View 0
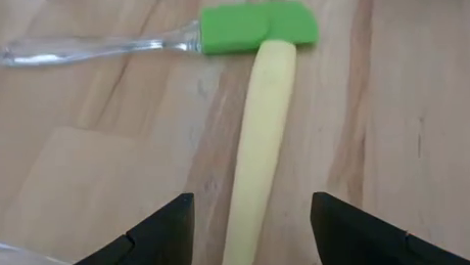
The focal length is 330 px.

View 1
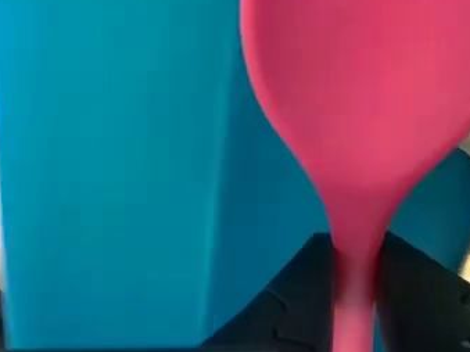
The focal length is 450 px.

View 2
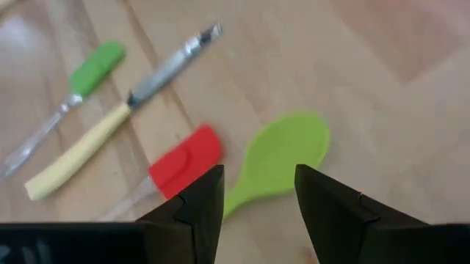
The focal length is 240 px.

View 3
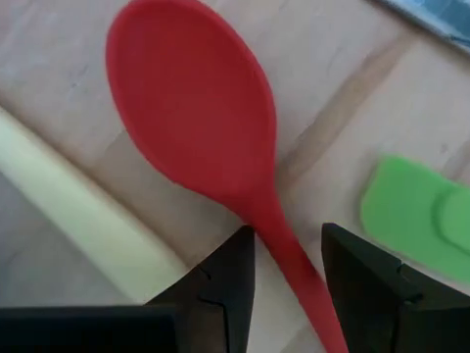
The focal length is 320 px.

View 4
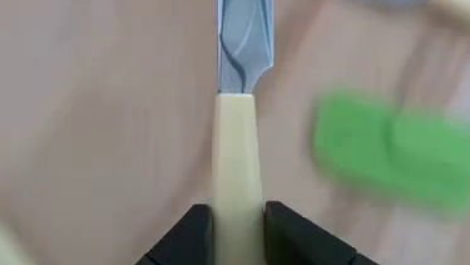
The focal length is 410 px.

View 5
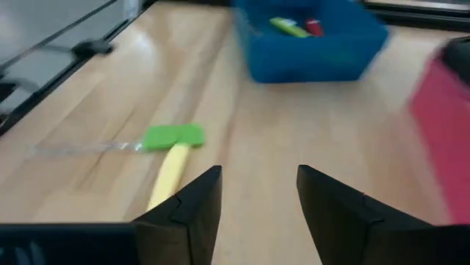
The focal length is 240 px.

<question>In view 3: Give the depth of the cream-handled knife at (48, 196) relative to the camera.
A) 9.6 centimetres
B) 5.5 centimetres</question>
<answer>A</answer>
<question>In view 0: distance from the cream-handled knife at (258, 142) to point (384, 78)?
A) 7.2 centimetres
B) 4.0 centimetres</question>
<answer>A</answer>
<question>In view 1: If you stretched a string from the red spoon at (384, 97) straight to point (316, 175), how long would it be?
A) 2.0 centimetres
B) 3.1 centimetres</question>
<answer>A</answer>
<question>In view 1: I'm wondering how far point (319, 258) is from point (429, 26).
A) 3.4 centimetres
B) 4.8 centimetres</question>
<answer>B</answer>
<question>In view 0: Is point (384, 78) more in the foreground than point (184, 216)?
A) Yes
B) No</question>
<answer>B</answer>
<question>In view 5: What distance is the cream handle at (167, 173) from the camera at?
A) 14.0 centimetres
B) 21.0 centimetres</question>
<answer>B</answer>
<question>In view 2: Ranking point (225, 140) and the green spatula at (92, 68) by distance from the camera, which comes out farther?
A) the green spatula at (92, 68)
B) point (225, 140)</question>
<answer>A</answer>
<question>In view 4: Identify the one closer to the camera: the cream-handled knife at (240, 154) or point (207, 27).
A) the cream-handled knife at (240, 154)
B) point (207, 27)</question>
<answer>A</answer>
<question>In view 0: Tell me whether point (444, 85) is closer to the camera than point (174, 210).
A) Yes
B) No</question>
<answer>B</answer>
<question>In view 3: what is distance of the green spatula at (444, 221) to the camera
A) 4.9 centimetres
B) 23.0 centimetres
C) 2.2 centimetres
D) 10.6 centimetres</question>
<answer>D</answer>
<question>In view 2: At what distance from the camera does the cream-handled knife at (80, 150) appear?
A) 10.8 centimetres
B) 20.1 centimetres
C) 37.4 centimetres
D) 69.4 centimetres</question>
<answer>B</answer>
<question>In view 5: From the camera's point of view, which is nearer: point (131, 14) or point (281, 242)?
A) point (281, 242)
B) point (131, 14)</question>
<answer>A</answer>
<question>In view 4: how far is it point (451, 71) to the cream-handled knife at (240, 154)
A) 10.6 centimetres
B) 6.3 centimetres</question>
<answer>A</answer>
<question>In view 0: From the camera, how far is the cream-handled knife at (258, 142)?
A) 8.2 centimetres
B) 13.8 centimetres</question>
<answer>B</answer>
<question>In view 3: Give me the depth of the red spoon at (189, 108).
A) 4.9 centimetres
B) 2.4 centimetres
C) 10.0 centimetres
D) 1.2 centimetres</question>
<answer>C</answer>
